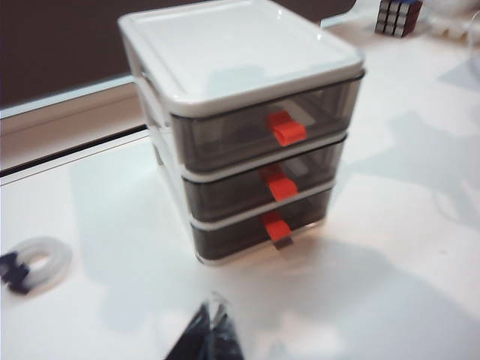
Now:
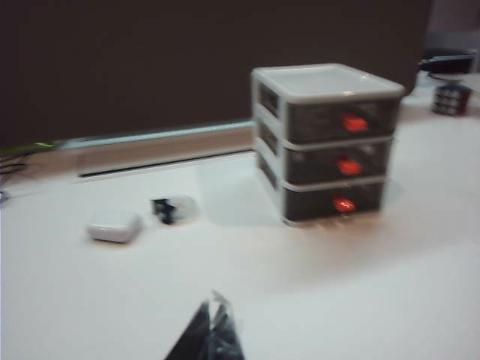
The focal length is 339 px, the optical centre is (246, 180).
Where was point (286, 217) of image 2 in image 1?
[202, 255]
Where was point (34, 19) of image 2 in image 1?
out of view
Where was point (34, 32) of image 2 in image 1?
out of view
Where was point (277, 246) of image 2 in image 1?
[188, 309]
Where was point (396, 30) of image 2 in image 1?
out of view
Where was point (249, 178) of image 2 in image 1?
[148, 178]
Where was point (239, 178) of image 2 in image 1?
[134, 180]
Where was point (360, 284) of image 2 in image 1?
out of view
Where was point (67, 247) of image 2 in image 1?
out of view
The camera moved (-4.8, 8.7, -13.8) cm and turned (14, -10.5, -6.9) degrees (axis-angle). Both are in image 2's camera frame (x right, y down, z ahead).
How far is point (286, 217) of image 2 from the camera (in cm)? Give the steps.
In image 1: (202, 255)
Lens distortion: small
Without the rotation = (202, 255) rotated by (-14, 10.5, 6.9) degrees = (249, 345)
Disparity in y = 345 - 217 = 128 px
Pixels from centre = 345 - 180 = 165 px
Depth = (focal length * move down - pixels from centre * move ahead) / disparity = (339 * 8.7 - 165 * (-13.8)) / 128 = (2949.3 - (-2277)) / 128 = 5226.3 / 128 = 40.8 cm
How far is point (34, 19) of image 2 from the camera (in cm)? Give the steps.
In image 1: out of view, so can't triangulate
Depth ≈ 53.2 cm
